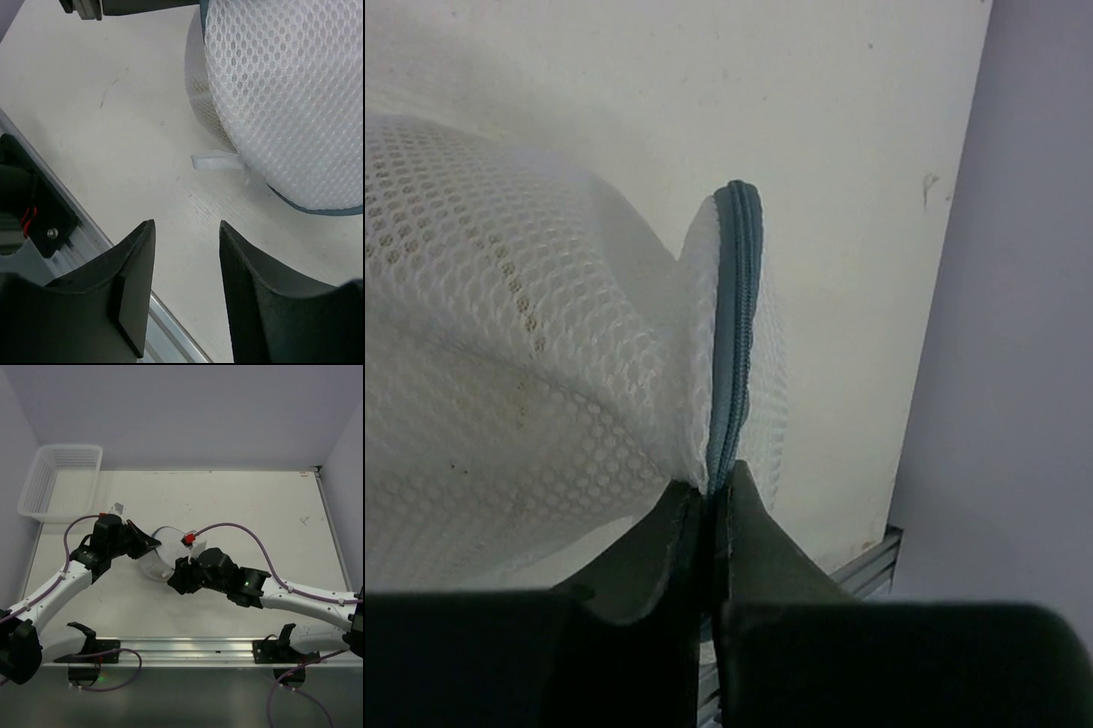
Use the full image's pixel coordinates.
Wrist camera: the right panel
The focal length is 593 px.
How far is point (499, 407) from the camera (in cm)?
15.6
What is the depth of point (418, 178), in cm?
16.4
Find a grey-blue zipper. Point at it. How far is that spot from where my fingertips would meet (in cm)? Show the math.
Where the fingertips would meet: at (724, 466), depth ≈ 14.8 cm
Grey-blue zipper: at (737, 320), depth ≈ 13.0 cm
Ahead = object depth − fingertip depth = 13.0 − 14.8 = -1.8 cm
Right of the fingertips ≈ 0.4 cm
Down from the fingertips ≈ -3.5 cm
Distance = √(ahead² + right² + down²) = √((-1.8)² + 0.4² + (-3.5)²) = 4.0 cm
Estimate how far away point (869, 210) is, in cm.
55.0
